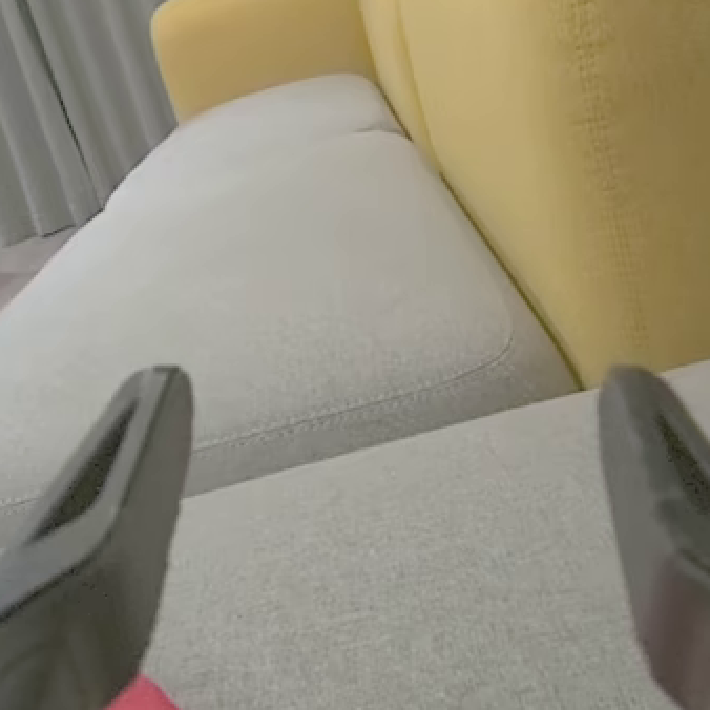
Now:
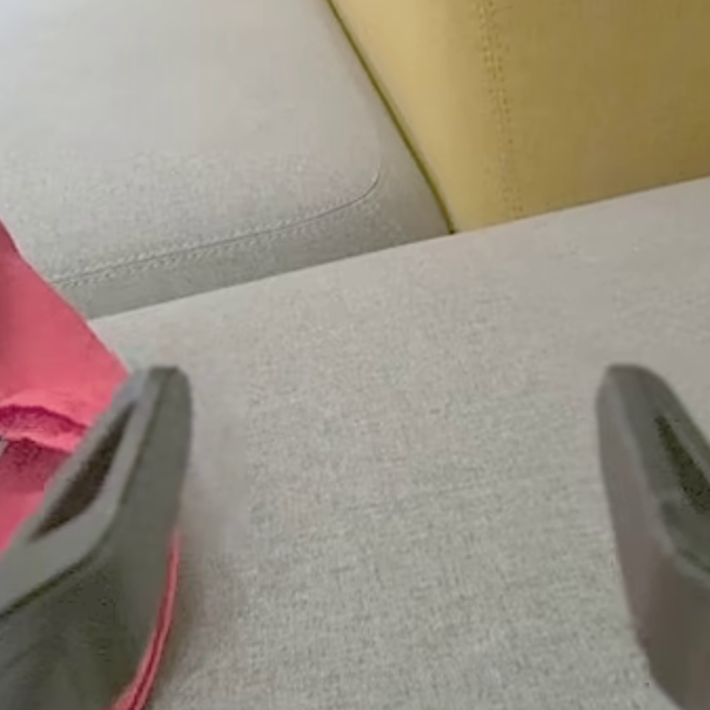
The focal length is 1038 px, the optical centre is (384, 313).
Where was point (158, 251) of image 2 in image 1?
[308, 415]
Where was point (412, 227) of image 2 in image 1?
[545, 387]
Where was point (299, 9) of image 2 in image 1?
[420, 191]
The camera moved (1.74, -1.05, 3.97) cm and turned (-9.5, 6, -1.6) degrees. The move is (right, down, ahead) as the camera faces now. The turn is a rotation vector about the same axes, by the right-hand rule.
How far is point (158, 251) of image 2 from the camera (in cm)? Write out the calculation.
Match in image 1: (308, 415)
Lens distortion: small
Without the rotation = (308, 415) rotated by (9.5, -6, 1.6) degrees = (197, 239)
Parallax in x = 197 − 158 = 39 px
Pixels from centre = 197 − 384 = -187 px
Depth = (focal length × move right − pixels from centre × move ahead) / parallax = (1038 × 1.74 − (-187) × 3.97) / 39 = (1806.12 − (-742.39)) / 39 = 2548.51 / 39 = 65.3 cm
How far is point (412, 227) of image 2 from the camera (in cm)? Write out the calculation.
Match in image 1: (545, 387)
Lens distortion: small
Without the rotation = (545, 387) rotated by (9.5, -6, 1.6) degrees = (435, 217)
Parallax in x = 435 − 412 = 23 px
Pixels from centre = 435 − 384 = 51 px
Depth = (focal length × move right − pixels from centre × move ahead) / parallax = (1038 × 1.74 − 51 × 3.97) / 23 = (1806.12 − 202.47) / 23 = 1603.65 / 23 = 69.7 cm
